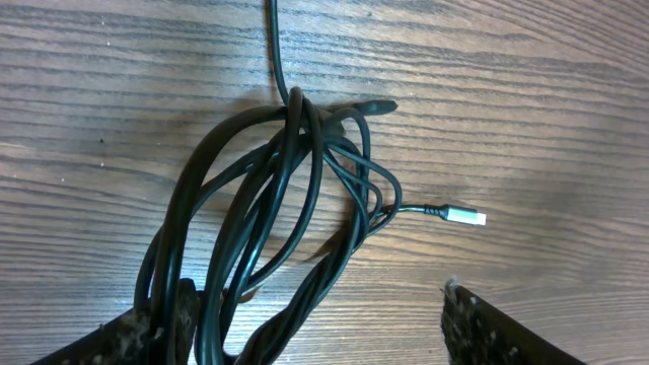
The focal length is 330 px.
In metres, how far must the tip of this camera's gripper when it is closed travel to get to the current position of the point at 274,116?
0.105

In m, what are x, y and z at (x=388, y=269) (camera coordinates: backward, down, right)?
(-0.242, 0.063, 0.046)

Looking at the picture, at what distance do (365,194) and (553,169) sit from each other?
16.9 centimetres

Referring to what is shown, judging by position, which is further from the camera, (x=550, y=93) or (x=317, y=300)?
(x=550, y=93)

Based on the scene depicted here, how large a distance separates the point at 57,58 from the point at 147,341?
5.84 inches

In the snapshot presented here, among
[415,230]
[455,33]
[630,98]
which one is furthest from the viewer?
[630,98]

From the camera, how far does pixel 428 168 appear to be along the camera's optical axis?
0.227 meters

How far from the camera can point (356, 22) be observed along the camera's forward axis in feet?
0.609

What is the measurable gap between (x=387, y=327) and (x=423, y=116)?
16.4cm

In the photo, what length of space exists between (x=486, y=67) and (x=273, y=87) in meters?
0.143

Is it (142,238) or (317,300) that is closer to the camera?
(142,238)

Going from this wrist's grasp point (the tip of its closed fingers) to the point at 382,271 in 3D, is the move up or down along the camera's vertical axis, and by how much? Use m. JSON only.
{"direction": "down", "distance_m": 0.031}

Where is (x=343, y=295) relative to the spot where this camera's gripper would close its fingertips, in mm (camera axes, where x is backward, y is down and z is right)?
(-141, 47, 14)

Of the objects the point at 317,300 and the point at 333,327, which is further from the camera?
the point at 333,327

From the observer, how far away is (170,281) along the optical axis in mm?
84

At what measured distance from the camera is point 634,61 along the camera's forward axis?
0.844ft

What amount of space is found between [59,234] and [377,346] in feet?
0.741

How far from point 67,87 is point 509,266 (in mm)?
328

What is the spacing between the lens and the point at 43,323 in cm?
18.0

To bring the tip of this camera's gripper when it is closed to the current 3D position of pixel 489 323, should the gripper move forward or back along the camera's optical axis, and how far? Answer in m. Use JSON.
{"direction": "back", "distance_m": 0.024}

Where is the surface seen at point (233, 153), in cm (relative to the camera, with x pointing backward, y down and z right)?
(-18.5, -1.7, -5.2)

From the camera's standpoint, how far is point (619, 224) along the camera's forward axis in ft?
1.014

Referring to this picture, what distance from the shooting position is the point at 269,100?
0.183m

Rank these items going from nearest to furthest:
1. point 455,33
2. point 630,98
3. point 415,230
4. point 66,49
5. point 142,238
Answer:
1. point 66,49
2. point 142,238
3. point 455,33
4. point 415,230
5. point 630,98

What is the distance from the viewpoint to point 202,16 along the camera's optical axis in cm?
16.3

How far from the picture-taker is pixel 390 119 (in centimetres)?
20.8

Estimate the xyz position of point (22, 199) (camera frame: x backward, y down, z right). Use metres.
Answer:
(-0.161, 0.008, -0.150)
